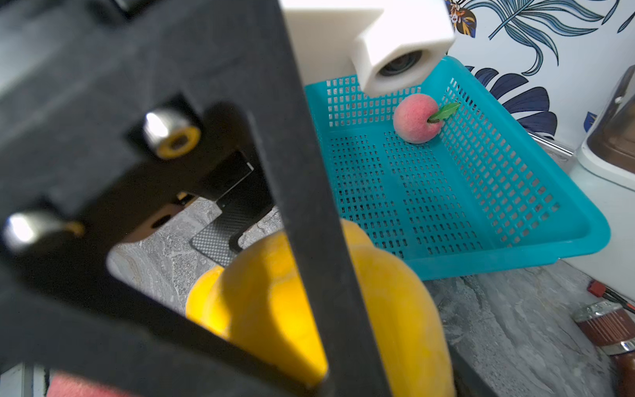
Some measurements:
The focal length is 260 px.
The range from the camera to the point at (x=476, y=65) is 49.1 cm.
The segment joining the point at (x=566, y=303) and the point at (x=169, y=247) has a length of 48.5 cm.
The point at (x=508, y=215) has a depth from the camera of 30.1 cm.
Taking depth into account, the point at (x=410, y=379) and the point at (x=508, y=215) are 31.2 cm apart.
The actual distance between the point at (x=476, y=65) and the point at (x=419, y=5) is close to 51.5 cm.
